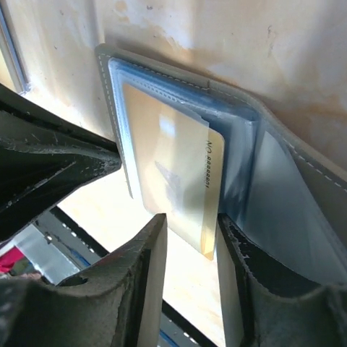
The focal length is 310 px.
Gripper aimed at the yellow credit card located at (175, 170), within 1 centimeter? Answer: No.
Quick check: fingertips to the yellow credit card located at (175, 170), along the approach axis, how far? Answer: Around 1.0 centimeters.
